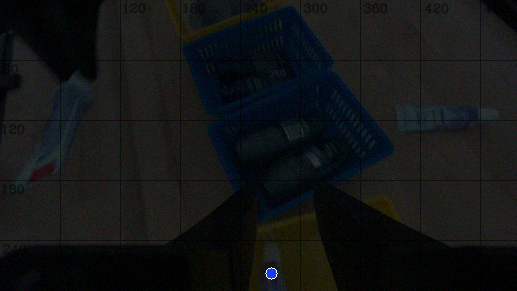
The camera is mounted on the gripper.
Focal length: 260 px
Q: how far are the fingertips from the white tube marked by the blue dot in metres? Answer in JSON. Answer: {"estimate_m": 0.157}
